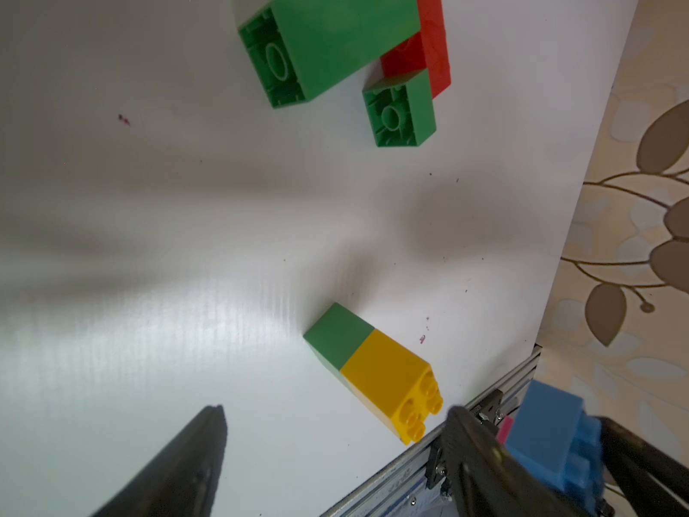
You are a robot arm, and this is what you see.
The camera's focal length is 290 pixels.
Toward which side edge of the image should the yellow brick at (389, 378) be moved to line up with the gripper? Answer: left
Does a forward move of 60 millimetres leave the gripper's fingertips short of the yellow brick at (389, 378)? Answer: No.
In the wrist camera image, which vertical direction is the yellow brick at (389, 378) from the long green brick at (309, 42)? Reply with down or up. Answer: down
